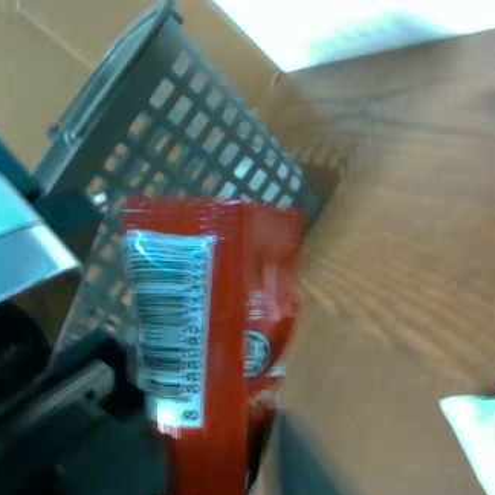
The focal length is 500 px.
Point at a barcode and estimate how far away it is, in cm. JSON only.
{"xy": [170, 258], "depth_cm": 7.7}
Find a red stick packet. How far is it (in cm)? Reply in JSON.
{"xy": [210, 251], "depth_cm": 7.6}
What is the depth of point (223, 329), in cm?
7.6
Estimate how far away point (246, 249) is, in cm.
7.6
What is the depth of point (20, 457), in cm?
10.7
